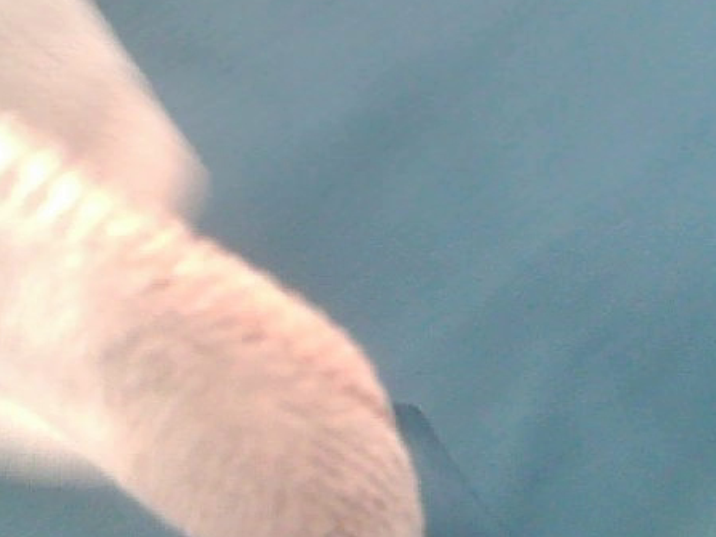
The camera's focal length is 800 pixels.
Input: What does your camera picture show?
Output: It shows a blurry close-up of a pale, soft-looking object with a rounded end against a blue background.
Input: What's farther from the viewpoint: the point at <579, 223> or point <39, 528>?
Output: point at <579, 223>
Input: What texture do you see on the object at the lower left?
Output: Small ridges or ripples
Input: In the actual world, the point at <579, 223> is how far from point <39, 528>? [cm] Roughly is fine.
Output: 40
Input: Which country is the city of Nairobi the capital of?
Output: Nairobi is the capital of Kenya.
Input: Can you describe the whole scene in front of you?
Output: A pale, pinkish-white object with a rounded end reaches in from the left and bottom of the view, very close and out of focus. Behind it is a plain blue surface that looks like fabric, with soft shading across it. The image is blurry, so I can't tell for sure what the pale object is.
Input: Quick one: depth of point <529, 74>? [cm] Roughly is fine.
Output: 60
